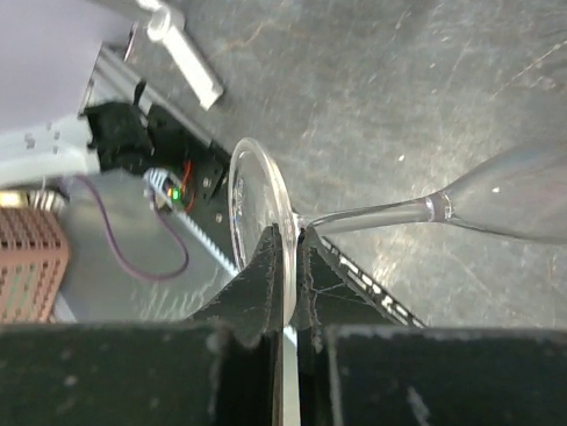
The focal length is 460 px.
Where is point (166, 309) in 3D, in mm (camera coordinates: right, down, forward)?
(-177, 145, 703)

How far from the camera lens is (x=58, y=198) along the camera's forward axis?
88.8cm

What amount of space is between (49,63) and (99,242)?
324 millimetres

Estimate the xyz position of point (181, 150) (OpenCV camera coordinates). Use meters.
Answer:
(-0.143, -0.088, 0.641)

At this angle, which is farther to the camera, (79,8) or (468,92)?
(79,8)

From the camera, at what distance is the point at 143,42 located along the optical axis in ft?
2.450

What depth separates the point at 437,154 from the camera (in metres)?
0.438

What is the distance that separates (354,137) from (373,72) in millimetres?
73

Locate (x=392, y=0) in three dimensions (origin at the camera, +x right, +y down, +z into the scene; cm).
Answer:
(11.5, -22.5, 46.4)

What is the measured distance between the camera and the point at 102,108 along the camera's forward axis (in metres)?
0.564

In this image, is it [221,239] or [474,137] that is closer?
[474,137]

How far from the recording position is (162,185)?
711 mm

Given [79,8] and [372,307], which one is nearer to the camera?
[372,307]

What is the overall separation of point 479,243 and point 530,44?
0.183m

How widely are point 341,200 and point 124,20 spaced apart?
22.80 inches

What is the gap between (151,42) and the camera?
73.3 centimetres

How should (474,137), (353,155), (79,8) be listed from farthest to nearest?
(79,8) > (353,155) > (474,137)

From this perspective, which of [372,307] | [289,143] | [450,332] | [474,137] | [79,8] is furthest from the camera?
[79,8]

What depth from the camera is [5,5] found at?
0.686 metres

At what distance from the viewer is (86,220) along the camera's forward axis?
84.6 cm

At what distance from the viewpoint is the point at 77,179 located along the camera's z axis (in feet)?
2.850

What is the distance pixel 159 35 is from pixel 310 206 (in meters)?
0.365

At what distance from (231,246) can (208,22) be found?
323 mm
